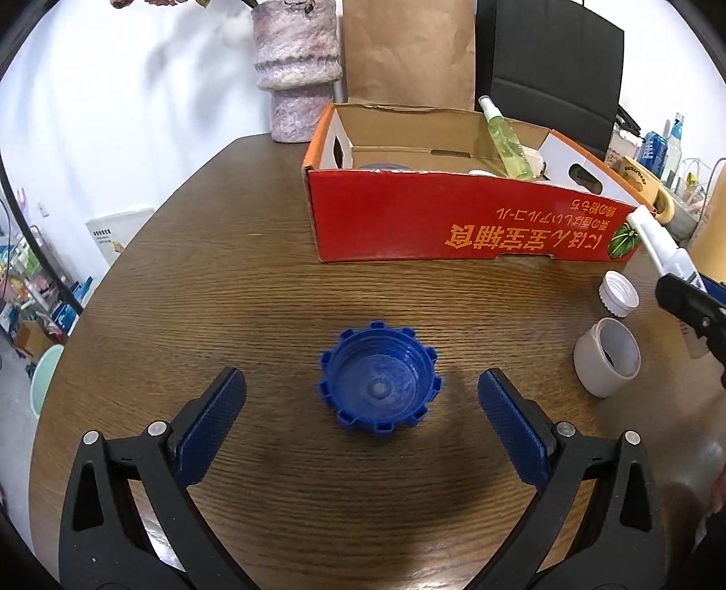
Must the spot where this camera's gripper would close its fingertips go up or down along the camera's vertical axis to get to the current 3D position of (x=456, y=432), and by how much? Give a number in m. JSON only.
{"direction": "down", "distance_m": 0.033}

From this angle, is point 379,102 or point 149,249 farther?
point 379,102

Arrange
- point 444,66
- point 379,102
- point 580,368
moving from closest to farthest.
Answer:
1. point 580,368
2. point 444,66
3. point 379,102

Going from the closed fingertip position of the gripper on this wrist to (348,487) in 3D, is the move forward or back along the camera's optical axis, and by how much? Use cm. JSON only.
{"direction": "back", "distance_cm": 3.2}

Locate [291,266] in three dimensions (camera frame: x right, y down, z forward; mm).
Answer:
(-48, -15, 192)

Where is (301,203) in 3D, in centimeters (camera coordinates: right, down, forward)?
(-5.6, -7.9, 25.0)

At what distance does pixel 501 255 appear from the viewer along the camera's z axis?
197 mm

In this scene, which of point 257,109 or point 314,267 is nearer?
point 314,267

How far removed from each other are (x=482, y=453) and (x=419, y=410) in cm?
4.2

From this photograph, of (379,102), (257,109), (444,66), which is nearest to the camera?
(444,66)

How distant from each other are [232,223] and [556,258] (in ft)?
0.945

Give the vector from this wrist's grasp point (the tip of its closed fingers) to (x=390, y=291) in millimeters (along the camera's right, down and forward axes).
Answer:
(19, -32, 44)

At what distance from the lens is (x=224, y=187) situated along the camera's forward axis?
288 millimetres

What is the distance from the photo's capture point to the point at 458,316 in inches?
6.34

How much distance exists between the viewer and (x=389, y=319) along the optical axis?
160 millimetres

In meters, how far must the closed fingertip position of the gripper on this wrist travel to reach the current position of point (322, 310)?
0.047

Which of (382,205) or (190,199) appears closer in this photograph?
(382,205)

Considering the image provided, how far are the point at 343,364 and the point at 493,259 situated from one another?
0.457 ft

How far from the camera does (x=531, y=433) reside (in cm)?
6.2

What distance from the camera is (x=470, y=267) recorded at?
0.188 meters

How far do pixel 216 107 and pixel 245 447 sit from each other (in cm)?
57.7

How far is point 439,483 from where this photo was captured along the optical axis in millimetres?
97

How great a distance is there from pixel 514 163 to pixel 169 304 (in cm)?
37.0

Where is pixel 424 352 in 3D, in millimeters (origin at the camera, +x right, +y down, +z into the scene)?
(29, 29, 122)

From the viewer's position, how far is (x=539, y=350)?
14.1 cm

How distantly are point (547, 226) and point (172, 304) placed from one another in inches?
10.90

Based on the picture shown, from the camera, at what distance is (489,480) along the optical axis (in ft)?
0.312
